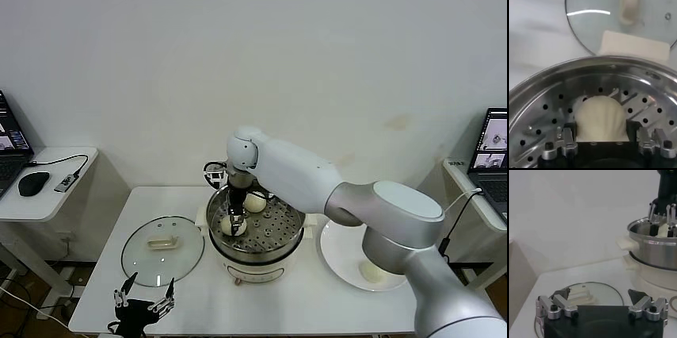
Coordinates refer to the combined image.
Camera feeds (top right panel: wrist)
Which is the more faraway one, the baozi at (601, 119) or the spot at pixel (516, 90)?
the baozi at (601, 119)

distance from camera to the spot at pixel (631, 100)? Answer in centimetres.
24.6 cm

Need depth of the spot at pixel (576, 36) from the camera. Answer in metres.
0.399 m

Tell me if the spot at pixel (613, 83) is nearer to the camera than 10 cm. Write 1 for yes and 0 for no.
0

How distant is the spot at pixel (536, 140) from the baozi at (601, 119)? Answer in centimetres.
9.3 cm

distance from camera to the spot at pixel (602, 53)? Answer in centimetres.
19.9 cm

